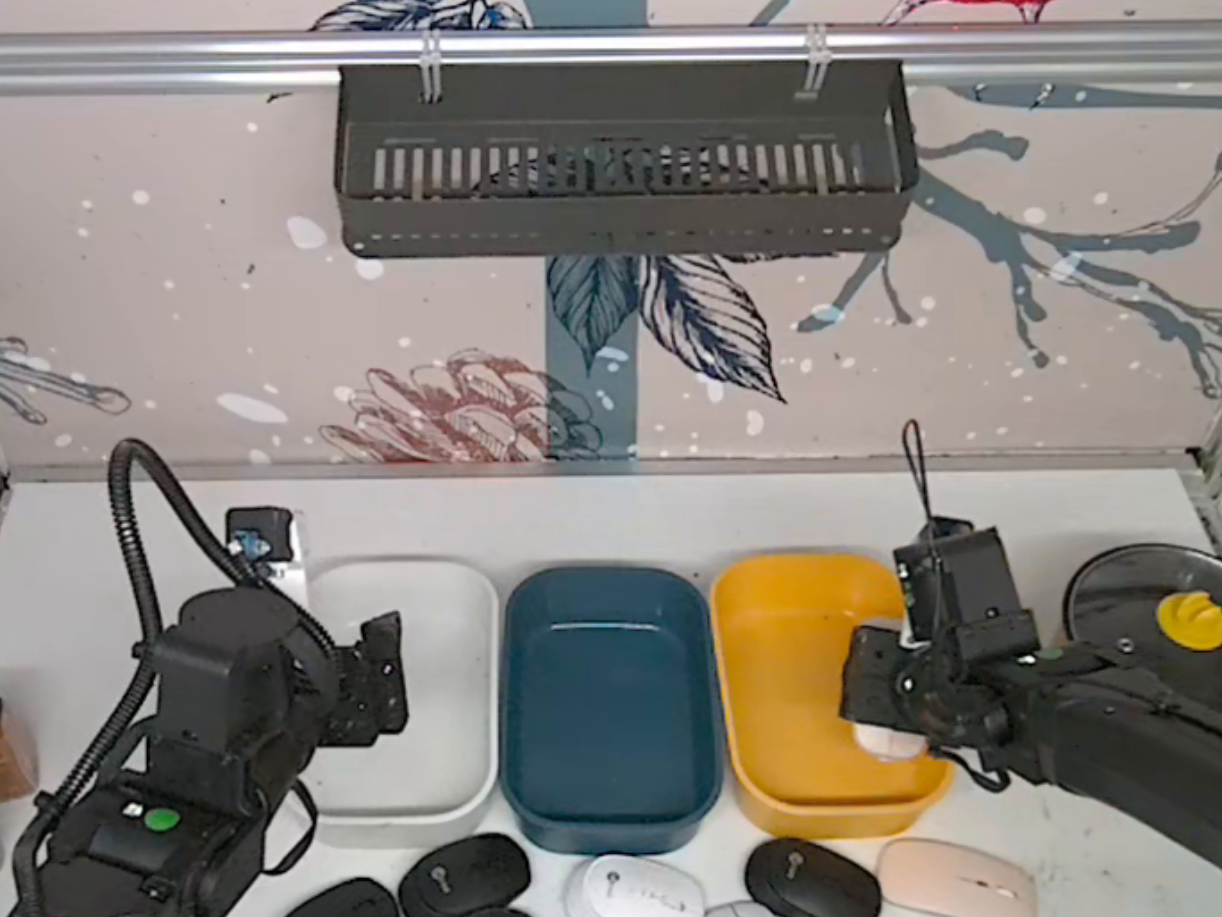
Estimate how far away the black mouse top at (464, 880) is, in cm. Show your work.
True size ≈ 10.0 cm
Opposite edges: (402, 910), (525, 849)
Size in the image = sqrt((525 - 402)^2 + (910 - 849)^2) = 137 px
Focal length ≈ 1300 px
Depth = focal length * true size / size in the image = 1300 * 10.0 / 137 = 94.9 cm
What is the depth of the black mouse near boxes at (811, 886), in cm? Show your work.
True size ≈ 10.6 cm
Opposite edges: (742, 856), (880, 916)
Size in the image = sqrt((880 - 742)^2 + (916 - 856)^2) = 150 px
Depth = focal length * true size / size in the image = 1300 * 10.6 / 150 = 91.9 cm
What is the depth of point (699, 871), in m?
0.963
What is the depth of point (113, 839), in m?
0.589
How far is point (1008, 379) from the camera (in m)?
1.216
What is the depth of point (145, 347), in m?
1.187
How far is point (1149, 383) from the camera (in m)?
1.214
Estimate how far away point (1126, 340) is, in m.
1.177
